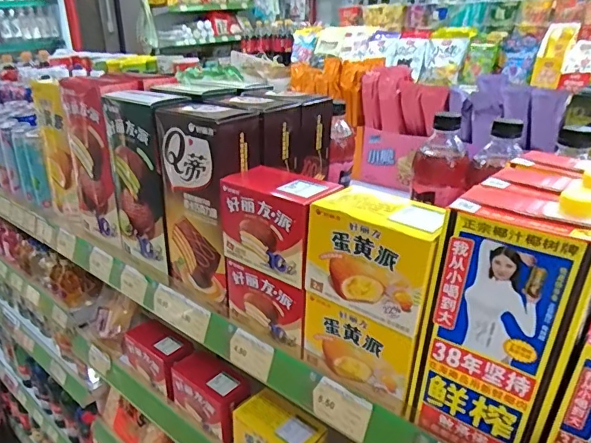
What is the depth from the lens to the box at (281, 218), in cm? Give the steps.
Edges: (224, 255), (341, 186)
Physical span across the view ~ 13.5 cm
Span in the image = sqrt((341 - 224)**2 + (255 - 186)**2) = 136 px
Focal length ~ 470 px
Depth = focal length * physical span / span in the image = 470 * 13.5 / 136 = 46.7 cm
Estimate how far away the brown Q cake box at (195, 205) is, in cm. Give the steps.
Edges: (215, 104), (215, 308)
Physical span across the view ~ 23.7 cm
Span in the image = 308 - 104 = 204 px
Depth = focal length * physical span / span in the image = 470 * 23.7 / 204 = 54.6 cm
